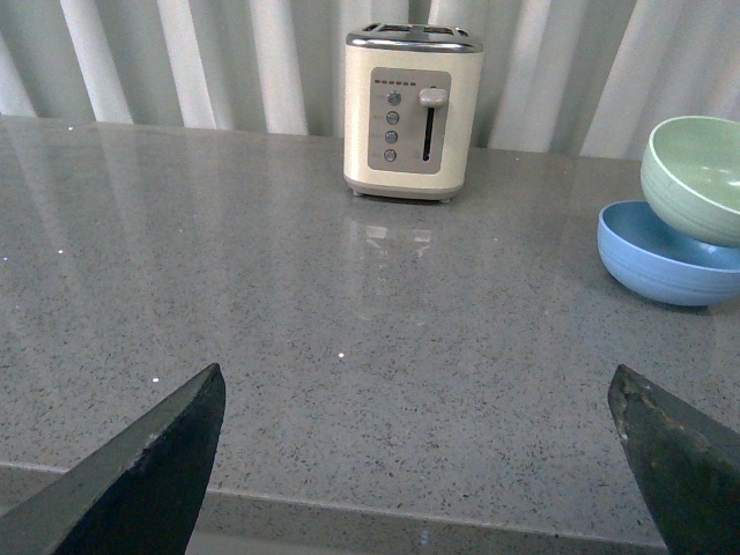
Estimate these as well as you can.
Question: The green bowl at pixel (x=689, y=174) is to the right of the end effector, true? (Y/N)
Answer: Y

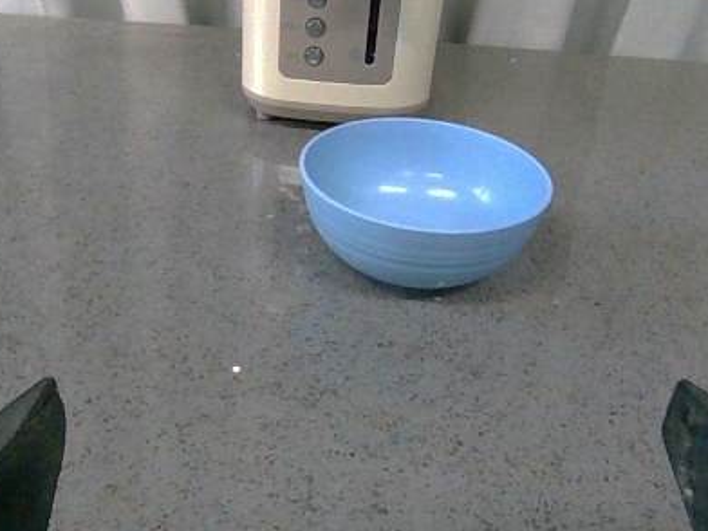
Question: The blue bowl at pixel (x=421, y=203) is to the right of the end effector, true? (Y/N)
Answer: Y

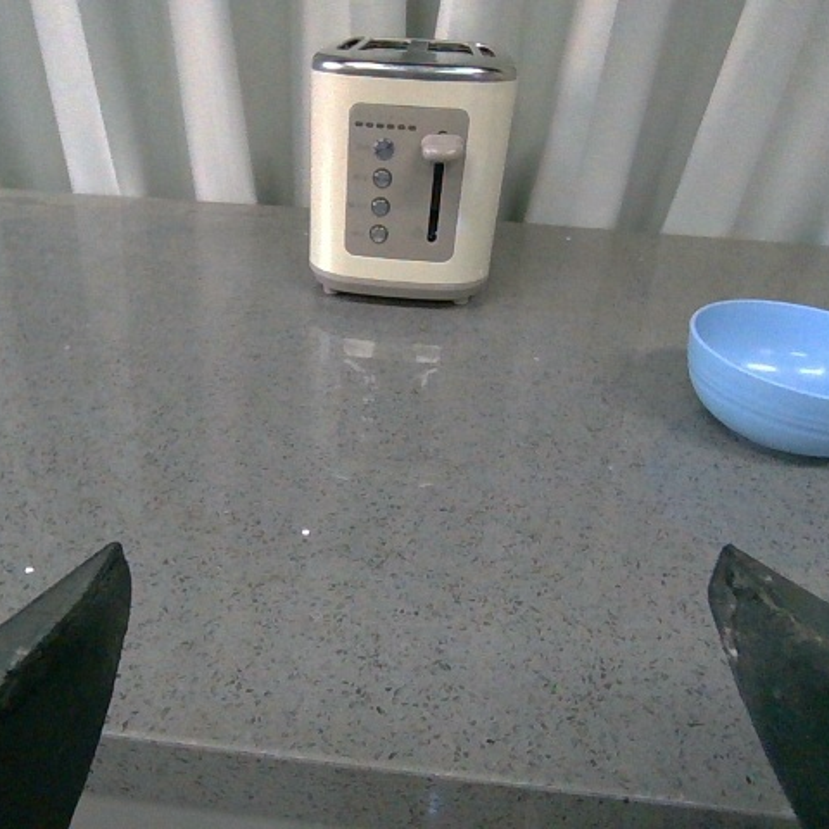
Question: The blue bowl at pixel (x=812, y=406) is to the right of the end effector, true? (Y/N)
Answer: Y

